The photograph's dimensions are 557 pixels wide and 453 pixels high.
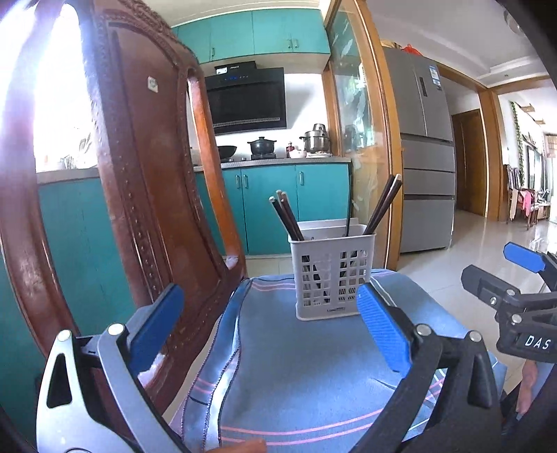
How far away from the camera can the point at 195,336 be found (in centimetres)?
21.5

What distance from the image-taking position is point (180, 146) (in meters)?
0.275

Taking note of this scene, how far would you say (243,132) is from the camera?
185.4 centimetres

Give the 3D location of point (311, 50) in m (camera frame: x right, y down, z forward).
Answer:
(0.351, -1.449, 1.316)

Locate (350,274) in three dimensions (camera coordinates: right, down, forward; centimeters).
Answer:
(13.0, 7.8, 31.7)

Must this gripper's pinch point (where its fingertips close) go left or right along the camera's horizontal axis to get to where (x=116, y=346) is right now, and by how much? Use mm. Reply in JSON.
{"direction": "left", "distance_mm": 52}

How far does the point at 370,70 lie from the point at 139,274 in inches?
51.81

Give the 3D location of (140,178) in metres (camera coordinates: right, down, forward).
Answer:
(-0.130, -0.047, 0.187)

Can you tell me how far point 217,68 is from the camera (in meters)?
1.494

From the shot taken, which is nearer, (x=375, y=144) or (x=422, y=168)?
(x=375, y=144)

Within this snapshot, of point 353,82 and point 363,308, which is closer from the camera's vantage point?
point 363,308

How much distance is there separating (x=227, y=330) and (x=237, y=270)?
0.118m

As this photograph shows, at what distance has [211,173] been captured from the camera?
1.237ft

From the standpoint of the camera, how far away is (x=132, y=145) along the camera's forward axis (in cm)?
17.6

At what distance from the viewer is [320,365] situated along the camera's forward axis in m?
0.235

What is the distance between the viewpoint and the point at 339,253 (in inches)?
12.05

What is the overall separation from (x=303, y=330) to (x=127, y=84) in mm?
416

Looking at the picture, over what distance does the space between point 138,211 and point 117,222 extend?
2.4 cm

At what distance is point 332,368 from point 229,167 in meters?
1.459

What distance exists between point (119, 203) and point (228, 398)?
0.789 feet

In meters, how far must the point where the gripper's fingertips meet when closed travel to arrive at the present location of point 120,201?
0.147

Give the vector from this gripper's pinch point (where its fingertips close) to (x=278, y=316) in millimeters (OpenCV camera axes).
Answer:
(17, 124, 222)

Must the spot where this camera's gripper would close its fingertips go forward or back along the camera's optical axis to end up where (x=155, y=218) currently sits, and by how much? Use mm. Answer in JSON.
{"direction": "forward", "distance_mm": 72}

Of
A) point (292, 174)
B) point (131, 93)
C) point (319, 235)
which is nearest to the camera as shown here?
point (131, 93)

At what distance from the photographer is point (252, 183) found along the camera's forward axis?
1.527 meters

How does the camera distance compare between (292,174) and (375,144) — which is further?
(292,174)

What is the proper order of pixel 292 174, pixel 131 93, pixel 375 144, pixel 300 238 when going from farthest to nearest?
pixel 292 174
pixel 375 144
pixel 300 238
pixel 131 93
